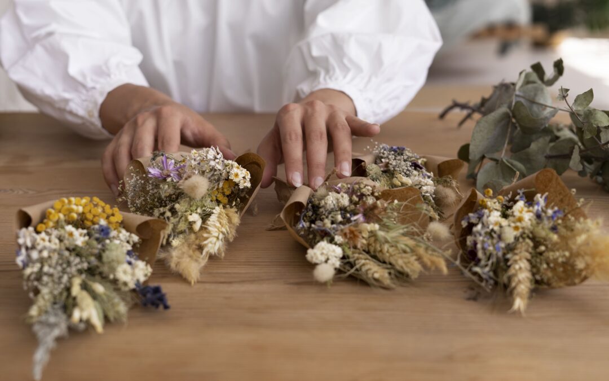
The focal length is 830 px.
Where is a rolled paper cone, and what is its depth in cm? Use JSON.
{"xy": [385, 195], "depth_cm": 70.1}
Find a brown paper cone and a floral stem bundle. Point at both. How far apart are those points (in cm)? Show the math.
Brown paper cone: pixel (129, 223), depth ≈ 66.8 cm
Floral stem bundle: pixel (83, 266), depth ≈ 61.1 cm
Gap in the image plane ≈ 3.7 cm
Depth gap = 66.8 − 61.1 = 5.7 cm
Distance = √(gap in the image plane² + depth gap²) = √(3.7² + 5.7²) = 6.8 cm
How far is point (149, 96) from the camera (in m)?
0.945
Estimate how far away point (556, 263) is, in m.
0.638
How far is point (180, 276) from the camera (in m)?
0.674
